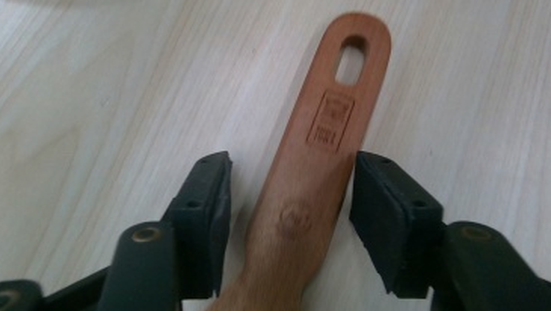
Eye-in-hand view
Need depth of the point at [231, 296] from the camera. Tell me briefly.
That's 10.1 cm.
Please determine how far apart the wooden handle at [310, 180] and the point at [438, 267] are. Tell me briefly.
My estimate is 4.8 cm.
How far would I have to move to get from the point at [305, 249] to the point at [231, 296] in a straight line? Tell me briefly.
2.7 cm or so.
Which is the closer of the two, the point at [438, 267] or the wooden handle at [310, 180]? Tell me briefly.
the point at [438, 267]
Along the viewing direction, how far away is the point at [305, 249]? Tell me briefly.
I'd say 10.4 cm.
how far away is the point at [420, 162] from the camera in this shot
Tell me briefly.
The camera is 11.9 cm from the point at [420, 162].
Which one's further back, the point at [441, 269] or the point at [121, 218]? Tell me briefly.
The farther one is the point at [121, 218].
